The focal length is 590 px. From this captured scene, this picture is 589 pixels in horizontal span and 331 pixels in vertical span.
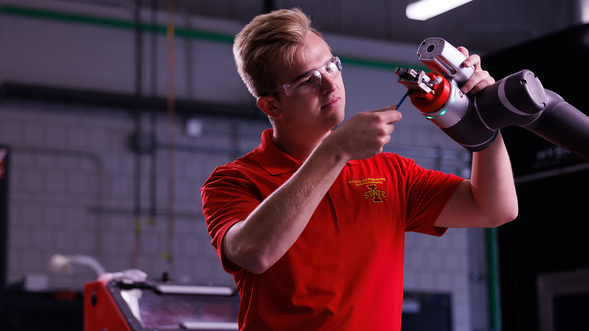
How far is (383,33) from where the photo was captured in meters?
6.31

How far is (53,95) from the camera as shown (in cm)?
494

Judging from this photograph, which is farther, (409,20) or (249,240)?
(409,20)

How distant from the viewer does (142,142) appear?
522 centimetres

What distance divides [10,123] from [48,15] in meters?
1.01

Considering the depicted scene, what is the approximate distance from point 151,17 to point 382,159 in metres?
4.58

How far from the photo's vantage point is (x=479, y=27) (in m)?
6.45

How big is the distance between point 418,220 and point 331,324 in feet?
1.27

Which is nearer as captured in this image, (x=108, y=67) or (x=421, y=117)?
(x=108, y=67)

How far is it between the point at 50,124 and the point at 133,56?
38.1 inches

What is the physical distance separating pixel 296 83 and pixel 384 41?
5113 mm

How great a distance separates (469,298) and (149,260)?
133 inches

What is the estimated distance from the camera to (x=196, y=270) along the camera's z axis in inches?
209

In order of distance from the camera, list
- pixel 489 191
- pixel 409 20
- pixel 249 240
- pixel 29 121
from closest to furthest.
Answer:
1. pixel 249 240
2. pixel 489 191
3. pixel 29 121
4. pixel 409 20

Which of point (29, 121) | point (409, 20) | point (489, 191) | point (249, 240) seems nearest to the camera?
point (249, 240)

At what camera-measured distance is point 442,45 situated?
40.6 inches

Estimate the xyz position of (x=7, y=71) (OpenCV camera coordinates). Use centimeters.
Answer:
(-243, -80, 498)

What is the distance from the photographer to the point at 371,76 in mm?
6219

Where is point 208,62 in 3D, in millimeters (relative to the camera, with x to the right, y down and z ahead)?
(-834, -1000, 5668)

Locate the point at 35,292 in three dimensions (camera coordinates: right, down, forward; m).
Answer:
(-1.25, 0.61, 2.84)

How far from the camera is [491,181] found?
1229 millimetres

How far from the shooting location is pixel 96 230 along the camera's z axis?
16.7ft
